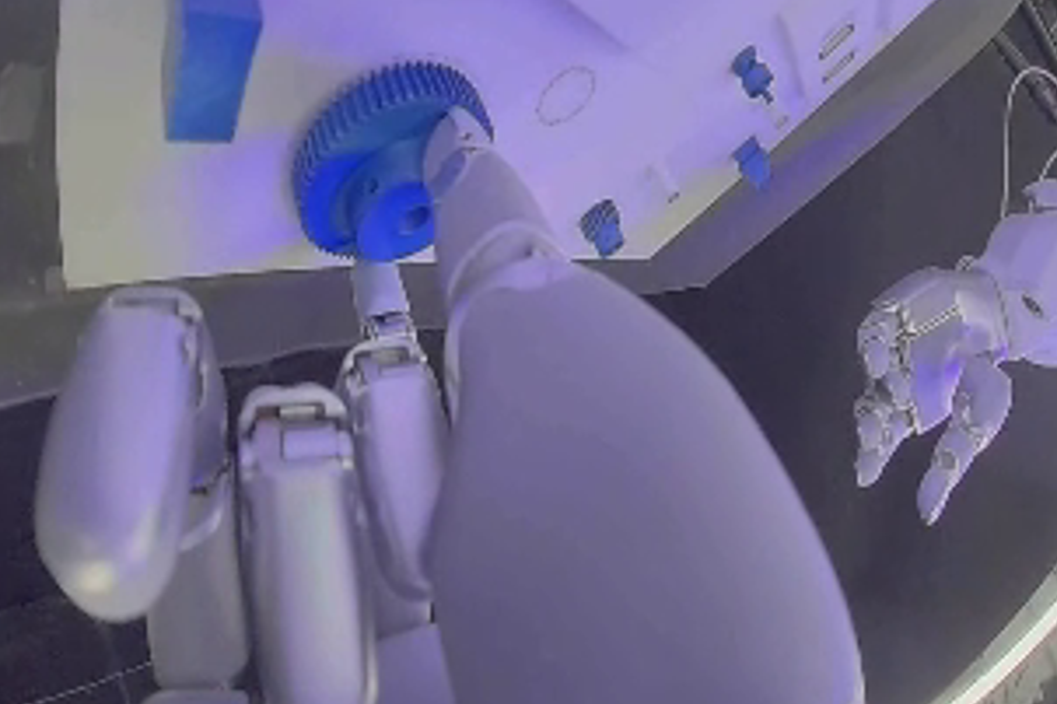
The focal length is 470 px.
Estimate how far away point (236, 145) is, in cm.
10.3
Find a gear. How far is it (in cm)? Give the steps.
Location: (386, 159)
Endpoints: (333, 255), (429, 64)
Apparent size = √((429 − 333)² + (255 − 64)²) = 214 px
Physical size ≈ 5.5 cm
Distance = focal length × physical size / apparent size = 470 × 5.5 / 214 = 12.1 cm
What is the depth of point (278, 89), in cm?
9.8
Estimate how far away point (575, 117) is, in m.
0.17
